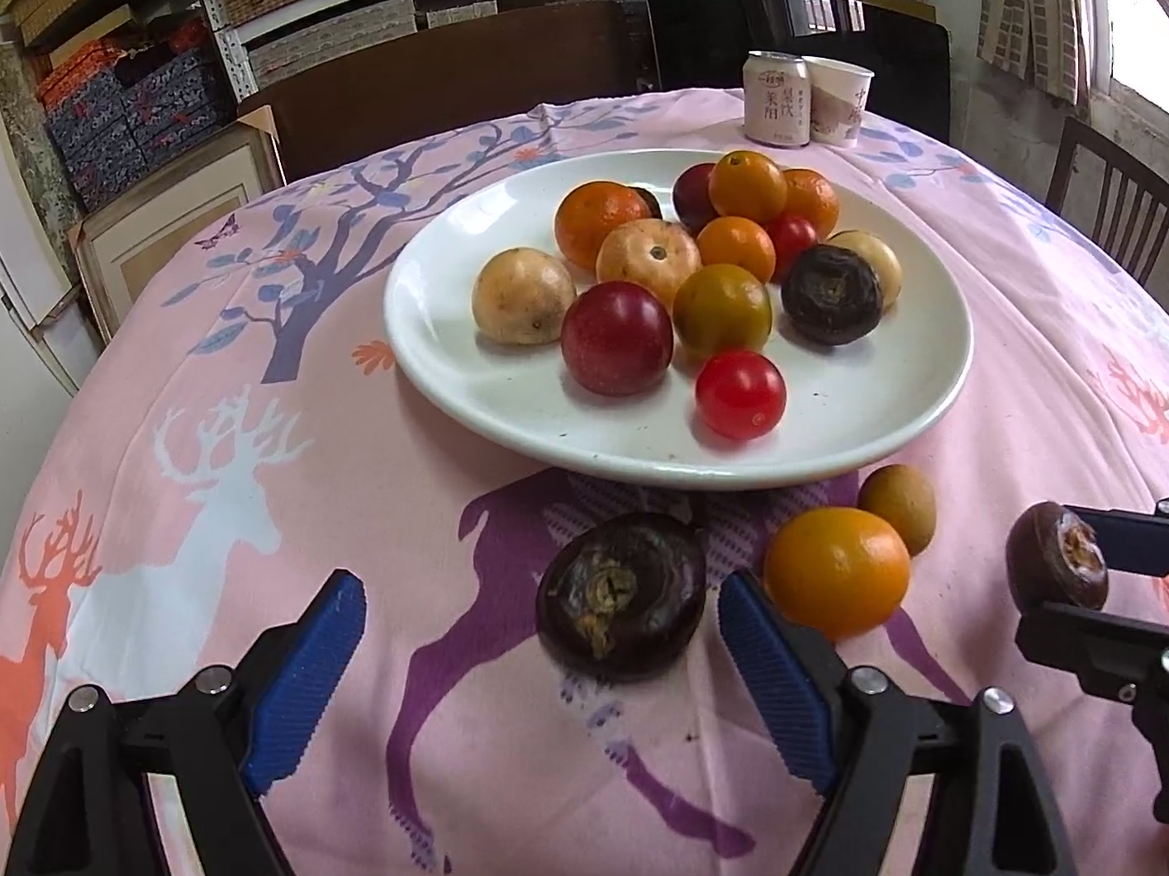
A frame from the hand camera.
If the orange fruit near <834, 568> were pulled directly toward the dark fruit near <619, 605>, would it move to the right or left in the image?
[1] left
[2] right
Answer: [1] left
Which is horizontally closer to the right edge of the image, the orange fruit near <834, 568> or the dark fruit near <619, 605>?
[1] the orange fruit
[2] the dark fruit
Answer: [1] the orange fruit
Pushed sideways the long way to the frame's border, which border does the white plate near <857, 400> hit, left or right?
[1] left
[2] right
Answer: [1] left
